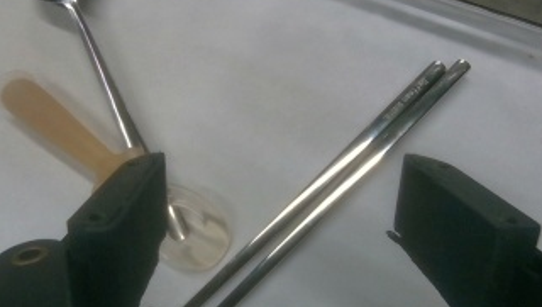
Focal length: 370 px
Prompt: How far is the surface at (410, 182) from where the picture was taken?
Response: approximately 0.092 m

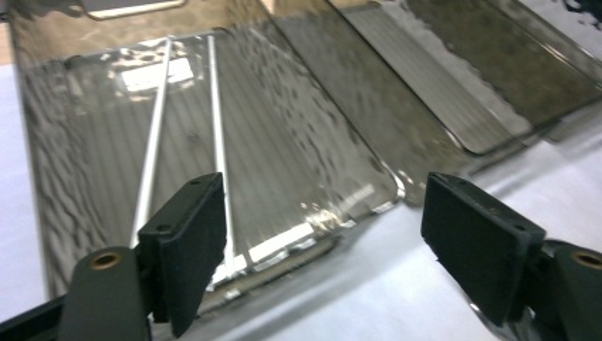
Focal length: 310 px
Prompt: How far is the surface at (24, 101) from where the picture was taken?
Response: approximately 0.152 m

